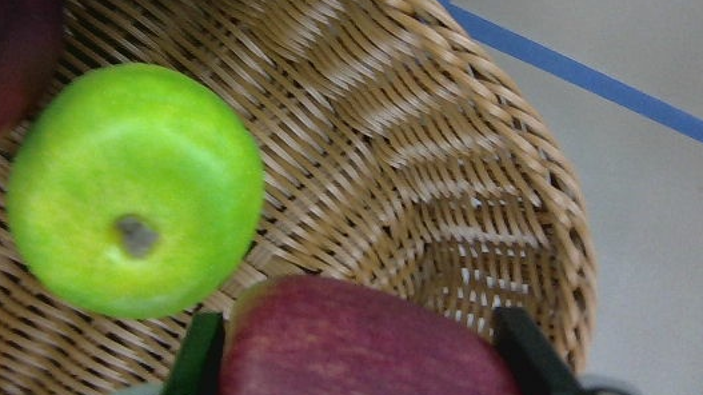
I need the width of the apple located at (135, 198). Reply in plain English. Looks like 7.4 cm.
What's the range from the camera to the apple located at (135, 198)? Reply in plain English. It's roughly 17.7 cm from the lens.
